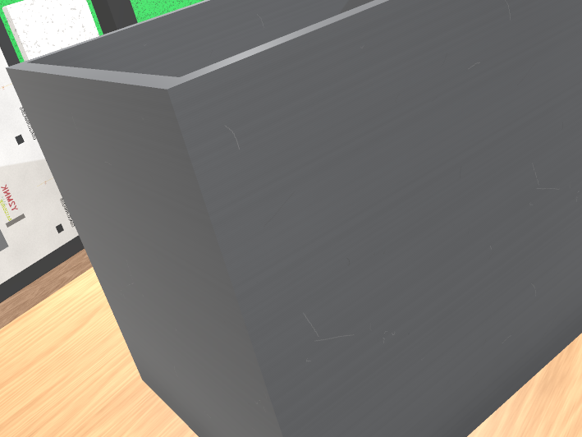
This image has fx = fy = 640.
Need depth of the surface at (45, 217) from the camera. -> 45 cm
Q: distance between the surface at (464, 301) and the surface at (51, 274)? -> 165 cm
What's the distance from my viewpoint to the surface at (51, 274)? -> 178 cm
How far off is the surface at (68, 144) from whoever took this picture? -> 31 cm
